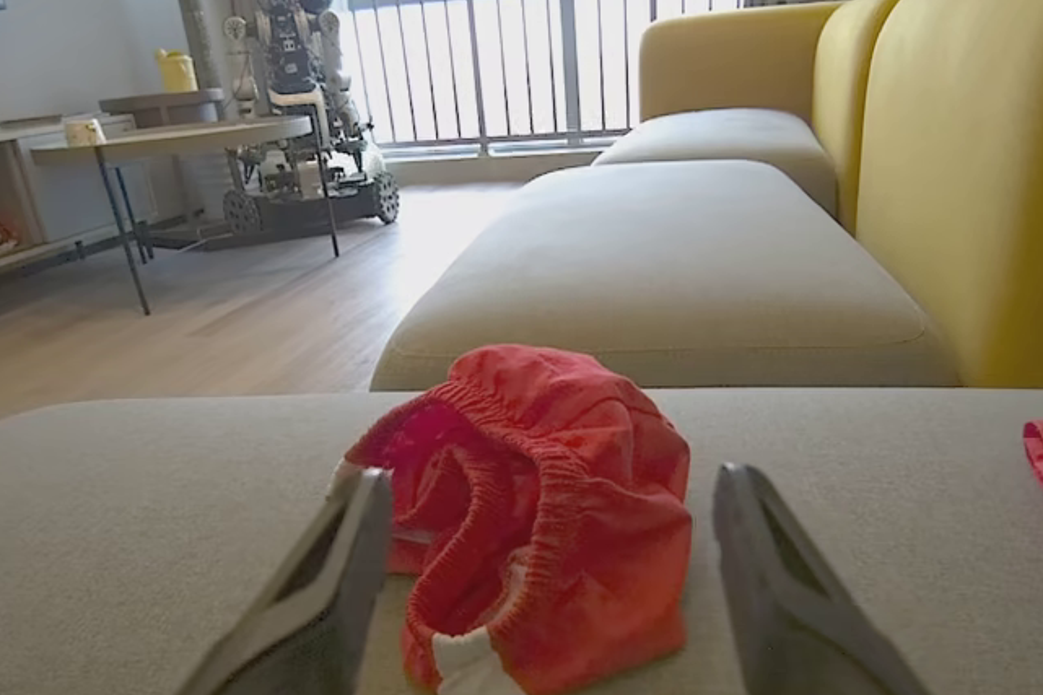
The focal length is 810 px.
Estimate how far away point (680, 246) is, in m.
0.999
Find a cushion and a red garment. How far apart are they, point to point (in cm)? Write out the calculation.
Cushion: at (664, 266), depth ~ 93.1 cm
Red garment: at (534, 453), depth ~ 28.8 cm
Gap across the image ~ 20.3 cm
Depth gap = 93.1 - 28.8 = 64.3 cm
Total distance = sqrt(gap across the image**2 + depth gap**2) = sqrt(20.3**2 + 64.3**2) = 67.4 cm
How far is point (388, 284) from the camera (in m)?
2.350
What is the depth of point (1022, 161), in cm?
65.4
